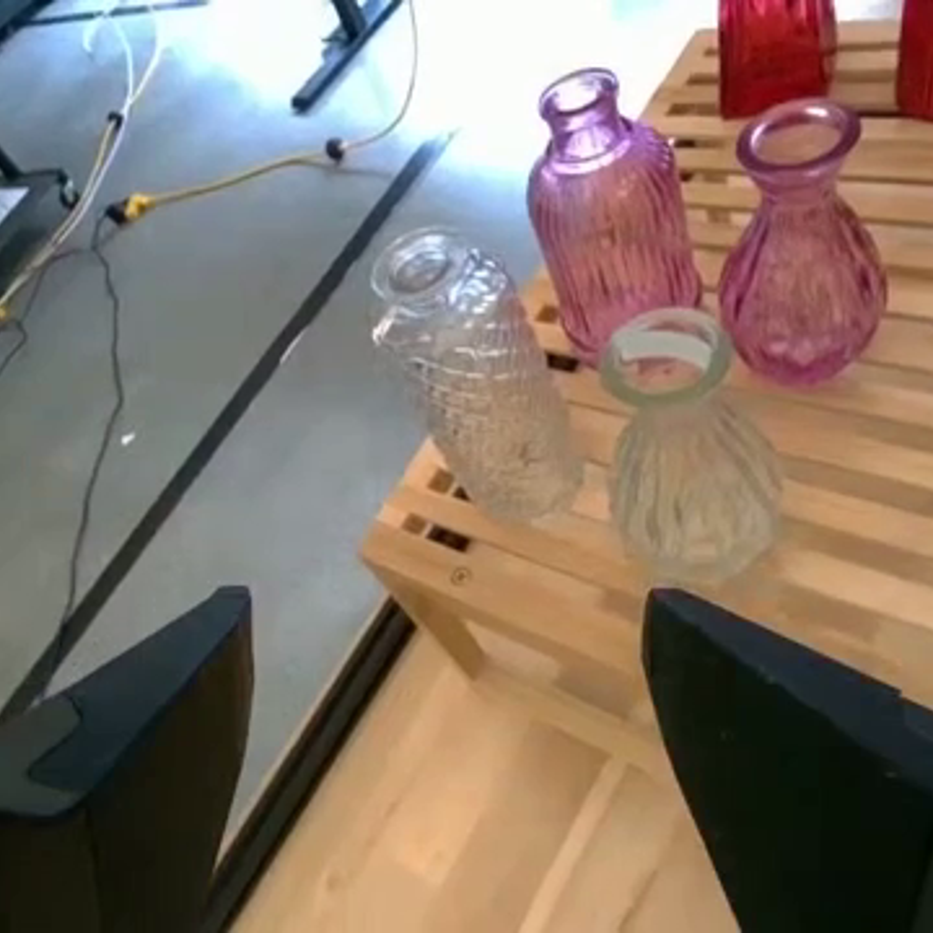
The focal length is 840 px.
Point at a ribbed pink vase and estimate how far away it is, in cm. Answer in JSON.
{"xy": [607, 206], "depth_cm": 32.5}
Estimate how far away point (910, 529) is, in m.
0.30
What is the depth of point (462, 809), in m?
0.47
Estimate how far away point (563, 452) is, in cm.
34.8
